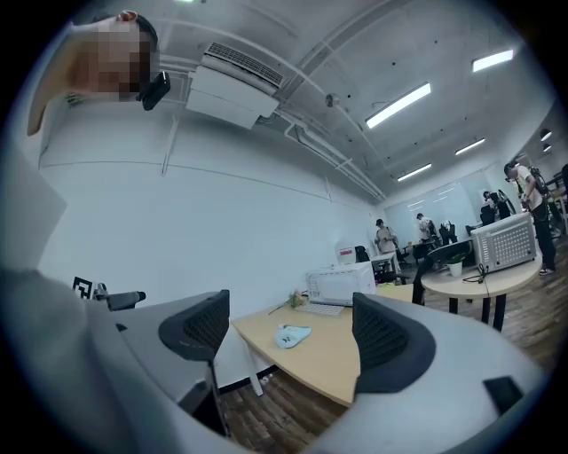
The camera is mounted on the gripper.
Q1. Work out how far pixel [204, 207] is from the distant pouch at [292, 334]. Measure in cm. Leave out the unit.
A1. 119.7

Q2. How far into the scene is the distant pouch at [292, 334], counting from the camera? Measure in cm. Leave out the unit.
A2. 49.8

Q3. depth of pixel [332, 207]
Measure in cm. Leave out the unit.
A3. 257.3

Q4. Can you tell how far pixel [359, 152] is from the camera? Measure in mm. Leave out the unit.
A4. 3415

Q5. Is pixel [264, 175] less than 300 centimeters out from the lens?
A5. Yes

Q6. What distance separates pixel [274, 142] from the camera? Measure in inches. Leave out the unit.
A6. 82.3

